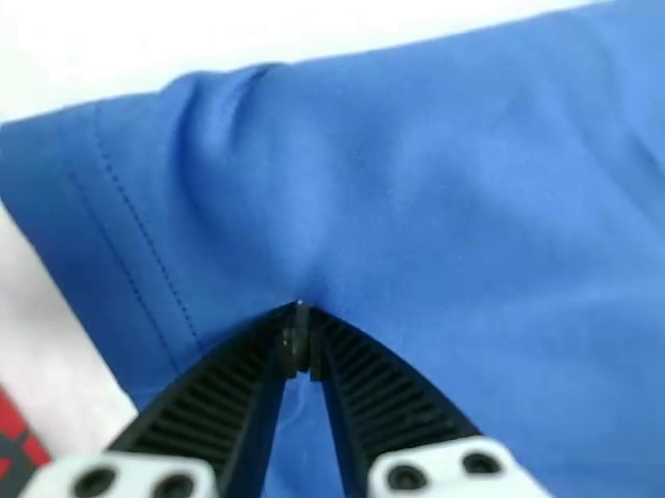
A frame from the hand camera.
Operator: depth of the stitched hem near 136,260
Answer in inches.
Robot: around 4.5 inches
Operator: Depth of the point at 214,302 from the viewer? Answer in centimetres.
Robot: around 12.1 centimetres
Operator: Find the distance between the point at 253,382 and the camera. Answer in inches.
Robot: around 3.8 inches
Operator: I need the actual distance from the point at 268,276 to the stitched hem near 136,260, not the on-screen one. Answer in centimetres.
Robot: around 3.2 centimetres
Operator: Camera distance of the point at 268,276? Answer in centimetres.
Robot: around 12.1 centimetres
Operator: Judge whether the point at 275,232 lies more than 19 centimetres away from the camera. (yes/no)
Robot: no
